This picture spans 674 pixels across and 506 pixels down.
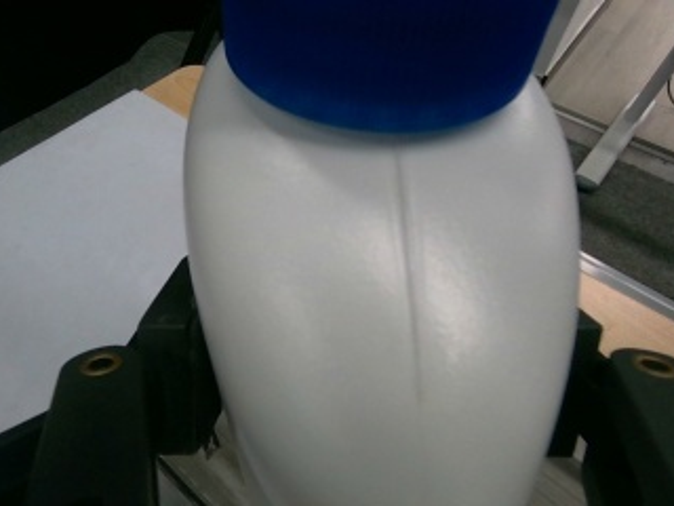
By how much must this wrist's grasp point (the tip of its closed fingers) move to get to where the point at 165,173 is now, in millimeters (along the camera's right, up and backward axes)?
(-145, 73, -261)

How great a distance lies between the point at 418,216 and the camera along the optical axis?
6.7 centimetres

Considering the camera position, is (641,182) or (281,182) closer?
(281,182)

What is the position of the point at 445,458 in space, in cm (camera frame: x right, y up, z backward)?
(1.4, -2.7, -6.1)

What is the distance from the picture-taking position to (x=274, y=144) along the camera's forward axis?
70mm

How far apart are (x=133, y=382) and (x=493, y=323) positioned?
51 mm

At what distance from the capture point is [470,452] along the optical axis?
6.2 centimetres

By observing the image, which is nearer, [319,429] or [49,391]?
[319,429]

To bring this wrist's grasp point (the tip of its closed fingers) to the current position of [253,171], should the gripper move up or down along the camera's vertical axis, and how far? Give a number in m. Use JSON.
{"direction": "up", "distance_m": 0.019}

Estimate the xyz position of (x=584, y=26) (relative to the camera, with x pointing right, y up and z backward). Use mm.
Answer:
(886, 815, -1699)

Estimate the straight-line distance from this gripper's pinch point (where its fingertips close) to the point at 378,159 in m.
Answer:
0.05

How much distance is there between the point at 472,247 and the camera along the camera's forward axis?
0.220 ft

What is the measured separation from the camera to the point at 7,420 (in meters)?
0.25

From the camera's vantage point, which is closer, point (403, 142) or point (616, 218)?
point (403, 142)

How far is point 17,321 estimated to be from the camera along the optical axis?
0.946ft

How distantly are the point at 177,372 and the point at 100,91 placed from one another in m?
1.58

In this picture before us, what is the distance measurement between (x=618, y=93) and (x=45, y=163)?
5.651 ft

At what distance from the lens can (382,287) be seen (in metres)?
0.06

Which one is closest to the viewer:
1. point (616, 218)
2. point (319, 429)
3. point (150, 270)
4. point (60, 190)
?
point (319, 429)

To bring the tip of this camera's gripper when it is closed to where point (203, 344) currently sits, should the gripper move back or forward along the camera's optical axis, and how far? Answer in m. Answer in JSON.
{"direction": "back", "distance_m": 0.037}

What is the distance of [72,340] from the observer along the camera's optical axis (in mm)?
284

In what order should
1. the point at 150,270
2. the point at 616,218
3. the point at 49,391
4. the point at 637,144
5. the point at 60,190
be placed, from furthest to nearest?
the point at 637,144
the point at 616,218
the point at 60,190
the point at 150,270
the point at 49,391

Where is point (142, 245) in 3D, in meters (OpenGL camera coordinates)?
(-0.145, 0.006, -0.331)

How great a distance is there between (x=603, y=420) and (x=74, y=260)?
338 mm

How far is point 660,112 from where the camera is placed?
1.51 m

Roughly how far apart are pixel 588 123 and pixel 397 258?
164.6 centimetres
